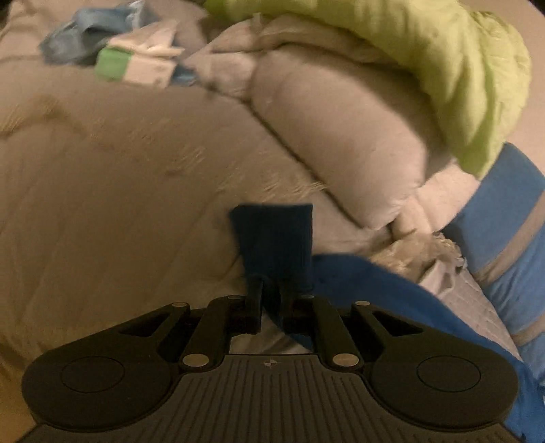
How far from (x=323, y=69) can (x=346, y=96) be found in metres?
0.06

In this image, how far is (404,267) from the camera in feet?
0.77

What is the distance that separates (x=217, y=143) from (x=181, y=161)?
0.06 m

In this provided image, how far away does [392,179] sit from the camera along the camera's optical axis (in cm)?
25.8

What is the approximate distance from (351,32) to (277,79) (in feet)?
0.45

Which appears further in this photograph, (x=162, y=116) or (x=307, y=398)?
(x=162, y=116)

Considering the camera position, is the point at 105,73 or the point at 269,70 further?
the point at 269,70

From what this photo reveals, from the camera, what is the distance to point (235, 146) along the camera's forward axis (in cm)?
27.1

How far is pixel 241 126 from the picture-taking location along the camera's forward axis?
0.31m

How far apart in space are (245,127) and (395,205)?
0.711 ft

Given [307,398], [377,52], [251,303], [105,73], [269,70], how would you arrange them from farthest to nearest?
[269,70]
[105,73]
[377,52]
[251,303]
[307,398]

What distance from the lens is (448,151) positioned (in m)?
0.24

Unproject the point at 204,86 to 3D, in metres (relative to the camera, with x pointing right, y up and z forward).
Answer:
(-0.117, 0.251, 0.389)

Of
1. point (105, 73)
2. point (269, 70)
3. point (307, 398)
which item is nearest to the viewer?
point (307, 398)

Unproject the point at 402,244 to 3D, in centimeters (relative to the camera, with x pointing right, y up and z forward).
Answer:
(15.4, -2.1, 26.6)

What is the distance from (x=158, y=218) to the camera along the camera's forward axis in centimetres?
16.4

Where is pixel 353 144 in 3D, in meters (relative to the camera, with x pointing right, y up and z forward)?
(0.096, 0.095, 0.268)

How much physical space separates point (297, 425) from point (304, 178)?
27.9cm

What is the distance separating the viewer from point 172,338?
2.84 inches

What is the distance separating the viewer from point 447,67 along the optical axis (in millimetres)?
158

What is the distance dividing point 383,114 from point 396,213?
0.408ft

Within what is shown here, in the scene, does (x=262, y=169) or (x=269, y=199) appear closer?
(x=269, y=199)

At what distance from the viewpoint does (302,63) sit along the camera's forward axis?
0.30 m
